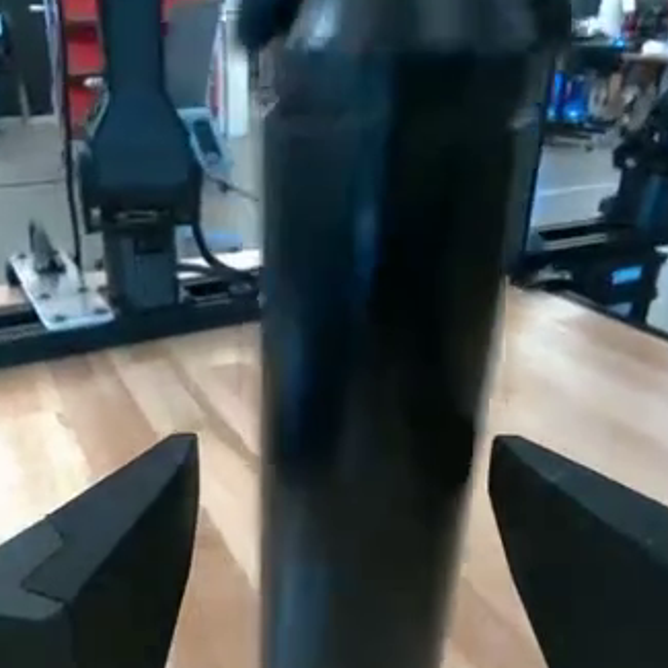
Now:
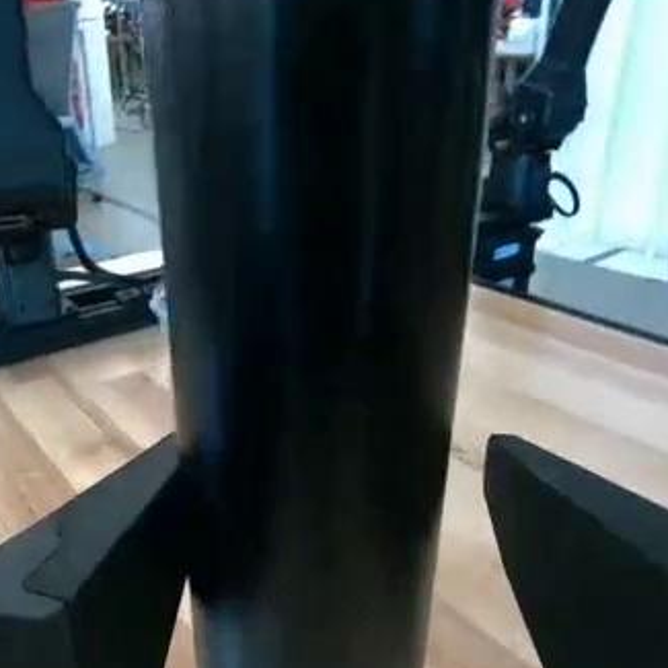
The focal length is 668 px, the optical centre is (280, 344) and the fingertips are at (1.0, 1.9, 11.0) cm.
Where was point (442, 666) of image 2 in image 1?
[480, 665]
